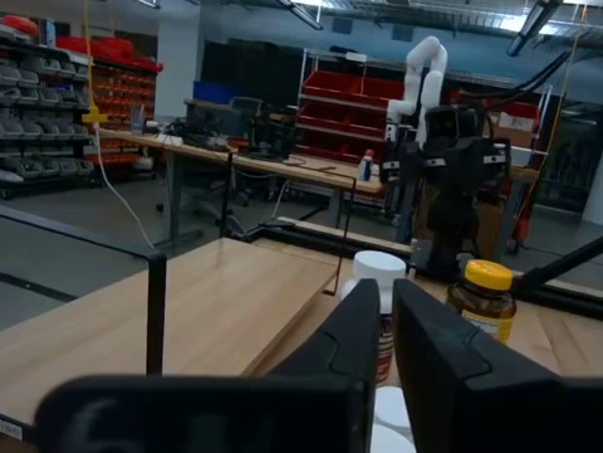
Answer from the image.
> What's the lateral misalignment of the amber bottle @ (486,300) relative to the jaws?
For the amber bottle @ (486,300): 0.127 m right.
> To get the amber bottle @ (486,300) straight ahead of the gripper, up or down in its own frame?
Shift down.
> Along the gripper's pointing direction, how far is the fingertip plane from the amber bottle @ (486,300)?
The amber bottle @ (486,300) is 0.275 m ahead.
